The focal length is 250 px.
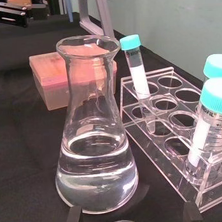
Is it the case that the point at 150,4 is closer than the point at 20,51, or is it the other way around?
the point at 20,51

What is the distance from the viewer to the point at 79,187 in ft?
0.707

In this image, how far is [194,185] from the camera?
0.720 feet

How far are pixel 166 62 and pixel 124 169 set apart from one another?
1.132ft

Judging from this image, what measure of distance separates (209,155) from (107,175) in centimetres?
8.8

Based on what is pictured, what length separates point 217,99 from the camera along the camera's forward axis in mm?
175

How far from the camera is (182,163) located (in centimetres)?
23.9

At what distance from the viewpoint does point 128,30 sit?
1102 mm

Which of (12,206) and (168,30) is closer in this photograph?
(12,206)

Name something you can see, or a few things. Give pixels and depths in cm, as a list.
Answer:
- conical flask (95,157): 20.8 cm

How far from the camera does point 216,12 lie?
27.08 inches

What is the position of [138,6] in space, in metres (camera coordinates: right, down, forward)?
(0.107, -0.403, 0.987)

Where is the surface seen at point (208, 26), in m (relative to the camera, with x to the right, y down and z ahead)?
(0.282, -0.245, 0.725)

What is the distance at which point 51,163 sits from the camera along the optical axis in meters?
0.287

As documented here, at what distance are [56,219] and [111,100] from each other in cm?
12.3

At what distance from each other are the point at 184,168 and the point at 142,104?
0.085 metres

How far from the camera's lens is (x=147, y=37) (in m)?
0.998

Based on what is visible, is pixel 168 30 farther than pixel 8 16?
Yes
